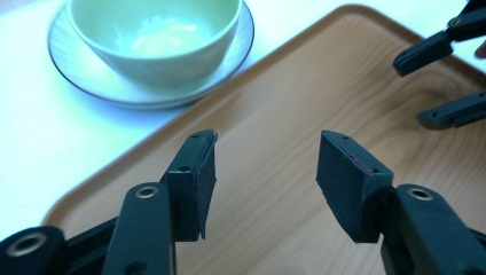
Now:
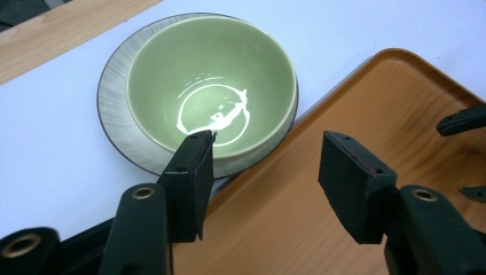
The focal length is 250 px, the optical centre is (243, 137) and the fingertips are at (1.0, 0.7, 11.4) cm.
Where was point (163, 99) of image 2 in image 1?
[116, 33]
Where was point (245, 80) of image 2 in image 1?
[200, 20]
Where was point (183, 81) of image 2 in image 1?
[138, 19]
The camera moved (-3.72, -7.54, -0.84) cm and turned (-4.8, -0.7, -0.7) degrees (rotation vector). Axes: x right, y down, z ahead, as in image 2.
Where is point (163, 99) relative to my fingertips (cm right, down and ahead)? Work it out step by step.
In image 1: (116, 33)
Lens distortion: small
With the camera's turn undone = (116, 33) rotated by (4.8, 0.7, 0.7) degrees = (116, 7)
Parallax in y = 7 - 99 = -92 px
Pixels from centre = 7 - 137 = -130 px
Depth = (focal length · move down - pixels from centre · move ahead) / parallax = (250 · (-7.54) - (-130) · (-0.84)) / (-92) = (-1885 - 109.2) / (-92) = -1994.2 / (-92) = 21.7 cm
Right of the camera = (x - centre x) · depth / focal length = (163 - 243) · 21.7 / 250 = -6.9 cm
Down from the camera = (y - centre y) · depth / focal length = (99 - 137) · 21.7 / 250 = -3.3 cm
Offset = (right, down, depth) - fingertips = (-6.9, -3.3, 21.7) - (1.0, 0.7, 11.4) = (-7.9, -4.0, 10.3) cm
Would closing now pinch that exact spot? no
